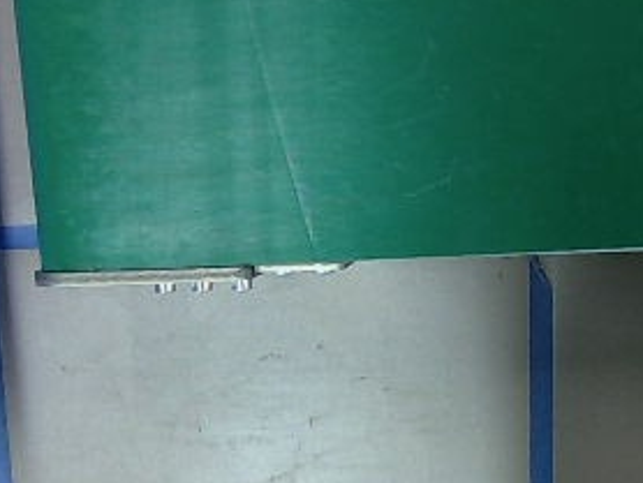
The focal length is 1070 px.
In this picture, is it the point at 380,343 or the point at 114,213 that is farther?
the point at 380,343

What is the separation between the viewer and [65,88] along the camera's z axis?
40.3 cm

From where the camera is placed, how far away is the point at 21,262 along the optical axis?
1.587ft

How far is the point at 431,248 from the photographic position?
15.19 inches

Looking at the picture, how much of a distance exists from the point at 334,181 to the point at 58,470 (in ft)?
0.649

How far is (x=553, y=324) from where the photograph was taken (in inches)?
17.79

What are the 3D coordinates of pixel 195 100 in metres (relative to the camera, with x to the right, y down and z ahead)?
(-0.044, -0.050, 0.397)

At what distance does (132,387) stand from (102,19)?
164mm

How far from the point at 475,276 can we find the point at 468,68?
0.350 feet

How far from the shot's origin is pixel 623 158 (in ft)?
1.231

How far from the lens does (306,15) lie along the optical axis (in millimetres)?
389

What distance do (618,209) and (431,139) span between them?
0.235 ft

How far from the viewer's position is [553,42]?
37.7 centimetres

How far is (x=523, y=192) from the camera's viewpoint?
38.1cm

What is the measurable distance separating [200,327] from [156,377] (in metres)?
0.030

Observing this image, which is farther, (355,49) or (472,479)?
(472,479)

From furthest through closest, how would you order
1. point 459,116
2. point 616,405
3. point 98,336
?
point 98,336 → point 616,405 → point 459,116

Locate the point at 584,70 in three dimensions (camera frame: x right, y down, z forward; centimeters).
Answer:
(9.2, -6.1, 37.6)

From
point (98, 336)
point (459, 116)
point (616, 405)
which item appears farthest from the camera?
point (98, 336)

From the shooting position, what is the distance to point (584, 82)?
376mm

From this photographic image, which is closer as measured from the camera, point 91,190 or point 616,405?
point 91,190

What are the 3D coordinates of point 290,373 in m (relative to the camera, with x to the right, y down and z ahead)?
(-0.014, 0.057, 0.471)

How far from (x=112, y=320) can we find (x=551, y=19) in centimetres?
22.9
